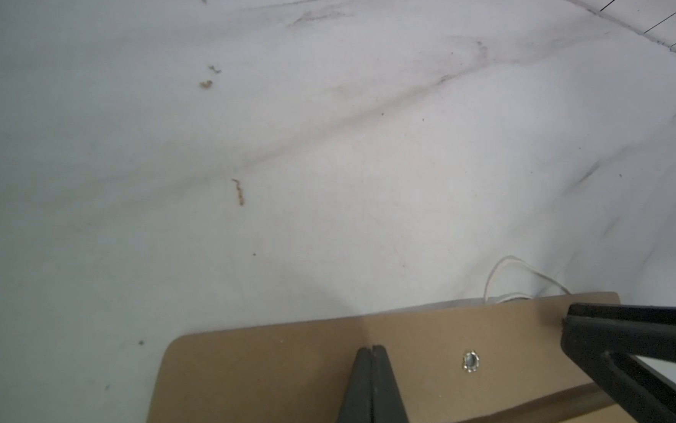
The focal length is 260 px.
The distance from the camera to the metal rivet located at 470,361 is 0.106 meters.
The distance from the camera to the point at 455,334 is 0.107 meters.
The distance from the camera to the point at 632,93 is 0.186 meters.
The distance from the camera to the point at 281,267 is 0.096 meters.
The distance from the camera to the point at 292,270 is 0.097 meters.
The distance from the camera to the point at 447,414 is 0.100 meters.
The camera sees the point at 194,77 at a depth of 0.100 meters.
